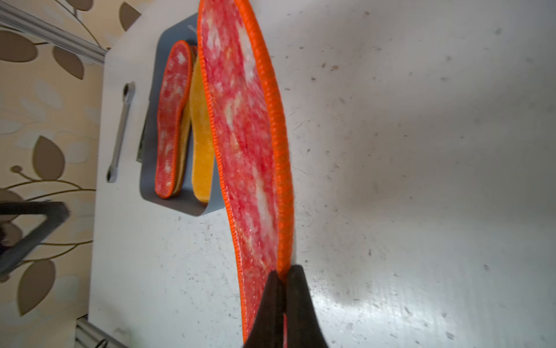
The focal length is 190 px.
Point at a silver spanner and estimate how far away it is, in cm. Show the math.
Position in the image: (130, 86)
Edges: (111, 182), (130, 82)
Size in pixels = √((130 − 111)² + (182 − 82)²) = 102 px
Physical size ≈ 22.6 cm
Distance = focal length × physical size ÷ size in pixels = 190 × 22.6 ÷ 102 = 42.1 cm
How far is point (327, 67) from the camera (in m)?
0.214
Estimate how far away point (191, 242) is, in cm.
30.4
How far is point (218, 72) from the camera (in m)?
0.127
